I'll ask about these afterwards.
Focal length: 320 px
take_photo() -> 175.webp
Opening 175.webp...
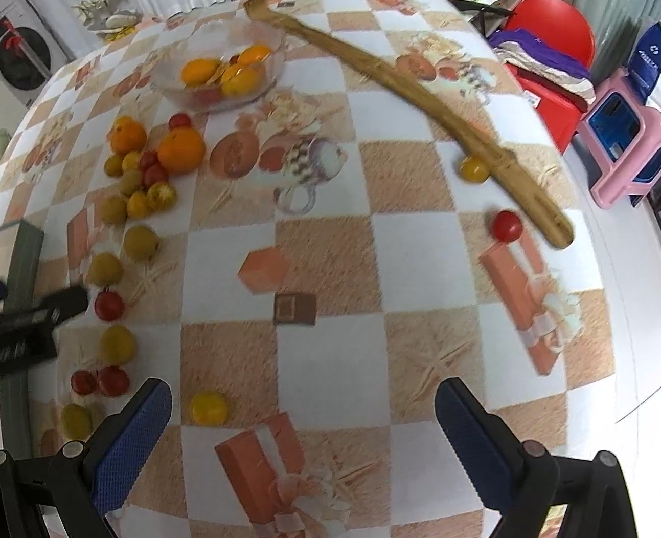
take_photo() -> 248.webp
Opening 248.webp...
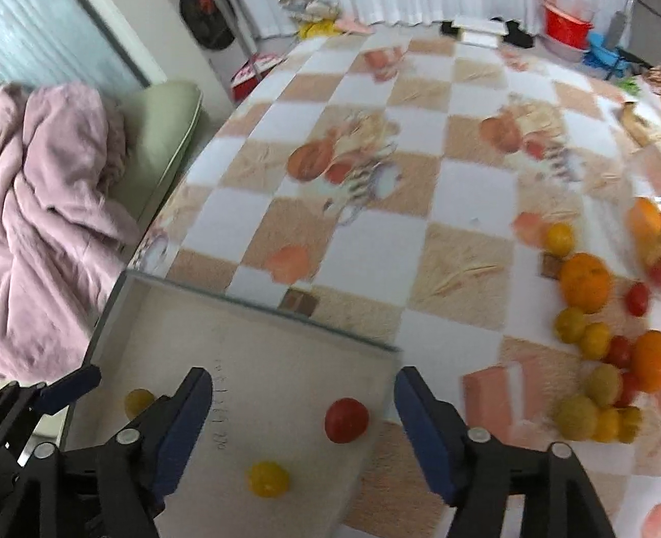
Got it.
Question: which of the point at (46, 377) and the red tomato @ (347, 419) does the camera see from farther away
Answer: The point at (46, 377) lies farther out.

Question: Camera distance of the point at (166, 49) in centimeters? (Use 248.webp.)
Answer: Estimated at 83.3 cm.

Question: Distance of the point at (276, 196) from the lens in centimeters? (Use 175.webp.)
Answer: The depth is 21.3 cm.

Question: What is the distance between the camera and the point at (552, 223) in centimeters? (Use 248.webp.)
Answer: That's 18.4 cm.

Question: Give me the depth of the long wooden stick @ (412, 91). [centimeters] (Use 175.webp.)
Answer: The camera is 23.5 cm from the long wooden stick @ (412, 91).

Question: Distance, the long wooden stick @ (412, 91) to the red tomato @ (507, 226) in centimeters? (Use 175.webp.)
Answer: It's about 14.2 cm.

